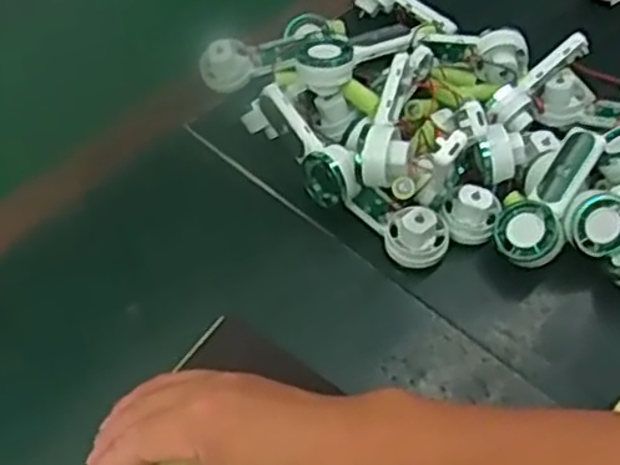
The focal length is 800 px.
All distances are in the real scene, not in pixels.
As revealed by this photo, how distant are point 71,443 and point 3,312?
9.6 cm

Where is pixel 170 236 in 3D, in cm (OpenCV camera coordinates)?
(-9.2, 0.3, 51.9)

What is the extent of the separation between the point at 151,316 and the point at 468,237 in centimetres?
21.0

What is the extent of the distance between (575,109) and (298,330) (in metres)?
0.260

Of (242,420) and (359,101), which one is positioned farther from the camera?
(359,101)

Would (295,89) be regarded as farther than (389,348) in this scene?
Yes

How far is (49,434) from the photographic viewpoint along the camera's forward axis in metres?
0.462

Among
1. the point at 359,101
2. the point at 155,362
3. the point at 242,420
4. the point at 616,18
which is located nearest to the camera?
the point at 242,420

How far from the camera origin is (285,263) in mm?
514

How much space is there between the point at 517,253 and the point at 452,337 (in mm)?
70

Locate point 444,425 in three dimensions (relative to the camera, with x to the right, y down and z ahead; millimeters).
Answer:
(64, 93, 390)

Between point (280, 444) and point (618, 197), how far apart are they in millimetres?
273

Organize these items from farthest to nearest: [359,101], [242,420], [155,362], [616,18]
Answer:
1. [616,18]
2. [359,101]
3. [155,362]
4. [242,420]

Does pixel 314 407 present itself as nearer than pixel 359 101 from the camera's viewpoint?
Yes

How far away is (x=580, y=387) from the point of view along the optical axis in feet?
1.606

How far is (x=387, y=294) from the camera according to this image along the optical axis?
511mm

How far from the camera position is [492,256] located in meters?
0.532

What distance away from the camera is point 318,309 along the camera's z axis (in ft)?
1.648

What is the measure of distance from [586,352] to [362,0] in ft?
1.071

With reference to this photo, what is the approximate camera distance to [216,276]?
0.509m

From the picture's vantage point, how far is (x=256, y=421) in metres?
0.375

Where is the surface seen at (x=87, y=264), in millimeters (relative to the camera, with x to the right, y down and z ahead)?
(-145, 21, 511)

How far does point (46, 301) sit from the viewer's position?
1.633ft
